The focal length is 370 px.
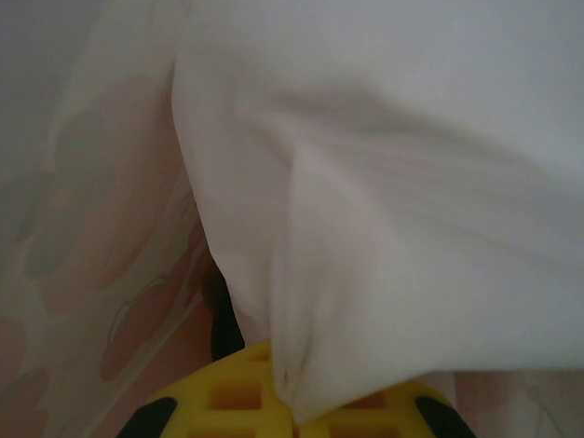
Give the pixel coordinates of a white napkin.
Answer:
[387, 210]

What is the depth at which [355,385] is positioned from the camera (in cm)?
5.4

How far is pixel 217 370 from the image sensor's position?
7.2 cm

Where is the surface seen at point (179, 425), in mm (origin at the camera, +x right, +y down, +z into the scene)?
(-17, 31, 55)

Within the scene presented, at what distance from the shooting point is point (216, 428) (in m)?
0.06

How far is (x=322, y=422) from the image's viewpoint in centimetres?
5.6

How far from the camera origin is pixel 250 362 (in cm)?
7.5

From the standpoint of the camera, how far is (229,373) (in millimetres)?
72

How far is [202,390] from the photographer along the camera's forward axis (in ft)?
0.21

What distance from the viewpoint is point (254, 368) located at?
0.07m

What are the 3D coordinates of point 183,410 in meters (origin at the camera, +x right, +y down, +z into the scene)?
(-0.018, 0.031, 0.059)
